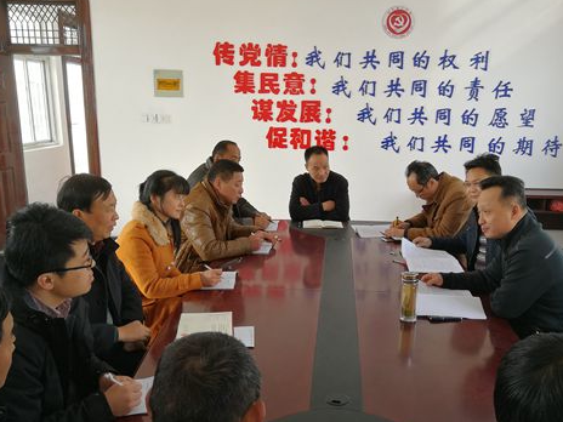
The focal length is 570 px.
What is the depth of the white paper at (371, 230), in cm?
379.5
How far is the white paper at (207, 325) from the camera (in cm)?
218.8
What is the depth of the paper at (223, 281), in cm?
273.3
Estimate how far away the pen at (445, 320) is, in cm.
228.9
